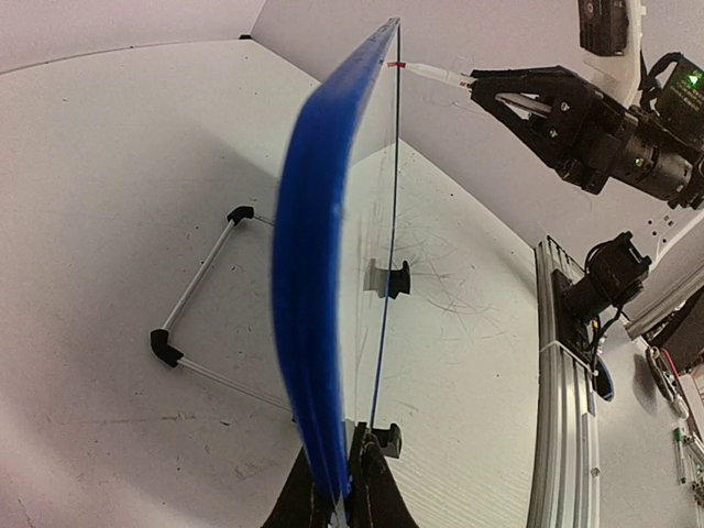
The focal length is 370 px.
<question>How far into the scene is the point at column 157, row 189, counting from the camera? [cm] Answer in JSON.</question>
<answer>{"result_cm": 29.4}</answer>
<question>From the viewpoint of this shot, is the point at column 251, row 419 under 30 centimeters away? Answer in JSON.</question>
<answer>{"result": true}</answer>
<question>What's the distance to the point at column 96, row 184 from the camera position? [cm] Answer in JSON.</question>
<answer>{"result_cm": 26.2}</answer>
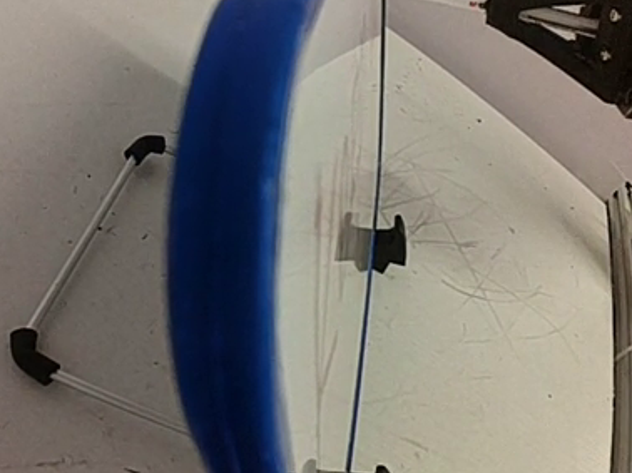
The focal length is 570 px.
<question>How far into the scene is the point at column 579, row 432, counting from the camera? [cm] Answer in JSON.</question>
<answer>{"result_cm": 34.7}</answer>
<question>From the viewpoint of this shot, is the point at column 25, row 231 under 40 centimeters away? Answer in JSON.</question>
<answer>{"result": true}</answer>
<question>What's the distance to the point at column 559, row 96 from the camera position? [cm] Answer in JSON.</question>
<answer>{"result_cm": 63.4}</answer>
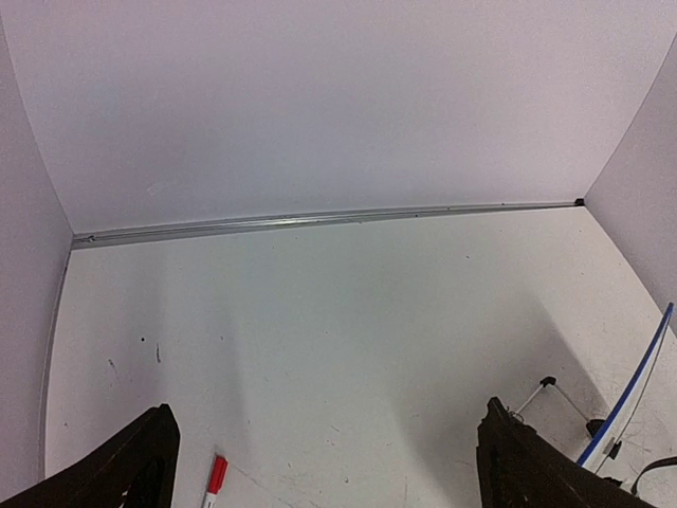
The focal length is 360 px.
<question>How far into the scene is the point at column 292, row 75, counting from the camera? [cm] Answer in JSON.</question>
<answer>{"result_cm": 42.3}</answer>
<question>From the viewpoint of this shot, is the point at column 50, row 392 under 80 centimeters away? Answer in JSON.</question>
<answer>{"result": true}</answer>
<question>What's the distance to the point at column 83, row 412 from the camera position? [cm] Answer in JSON.</question>
<answer>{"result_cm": 32.3}</answer>
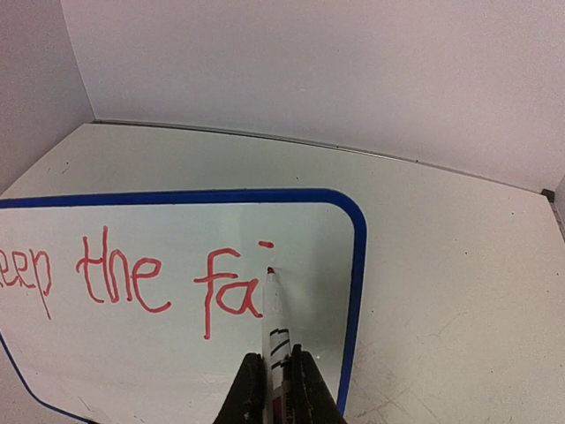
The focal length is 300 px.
<question>How far into the scene is the point at column 452, row 85, counting from the camera? [cm] Answer in JSON.</question>
<answer>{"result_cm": 40.2}</answer>
<question>From the viewpoint of this shot, is the point at column 412, row 272 under 20 centimeters away? Answer in JSON.</question>
<answer>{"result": false}</answer>
<question>What's the distance to the point at column 470, row 199 from the camera position? [cm] Answer in JSON.</question>
<answer>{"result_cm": 41.7}</answer>
